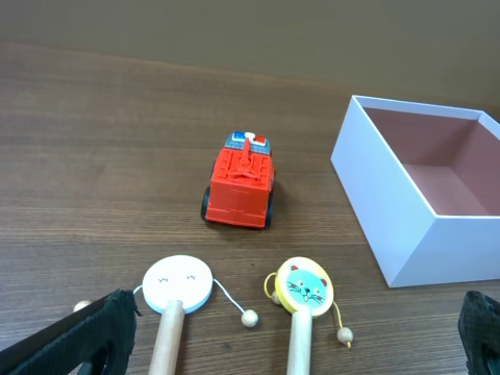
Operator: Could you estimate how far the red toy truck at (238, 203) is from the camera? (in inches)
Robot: 11.1
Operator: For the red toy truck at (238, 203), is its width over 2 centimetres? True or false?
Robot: True
